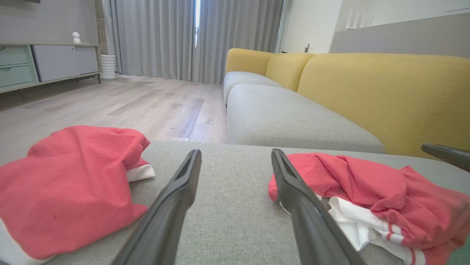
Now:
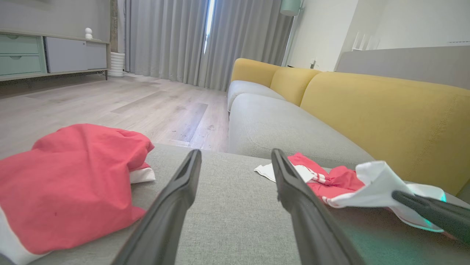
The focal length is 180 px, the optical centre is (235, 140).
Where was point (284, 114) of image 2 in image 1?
[282, 100]
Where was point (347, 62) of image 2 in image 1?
[342, 42]
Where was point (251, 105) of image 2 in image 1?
[247, 95]
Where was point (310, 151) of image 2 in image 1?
[310, 135]
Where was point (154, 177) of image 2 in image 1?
[154, 173]
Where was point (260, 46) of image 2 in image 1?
[252, 35]
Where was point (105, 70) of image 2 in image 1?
[97, 73]
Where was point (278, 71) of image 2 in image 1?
[272, 58]
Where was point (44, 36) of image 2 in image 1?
[31, 44]
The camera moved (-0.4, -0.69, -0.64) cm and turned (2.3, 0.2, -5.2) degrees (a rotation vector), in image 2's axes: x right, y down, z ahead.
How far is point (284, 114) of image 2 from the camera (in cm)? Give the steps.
In image 1: (282, 100)
Lens distortion: small
With the camera's turn undone = (282, 100) rotated by (-2.3, -0.2, 5.2) degrees = (284, 112)
Shift in y = 112 - 114 = -2 px, too small to triangulate
Depth by eye ≈ 98.6 cm
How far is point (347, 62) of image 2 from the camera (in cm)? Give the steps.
In image 1: (342, 42)
Lens distortion: small
With the camera's turn undone = (342, 42) rotated by (-2.3, -0.2, 5.2) degrees = (347, 61)
Shift in y = 61 - 62 = -1 px, too small to triangulate
Depth by eye ≈ 156.8 cm
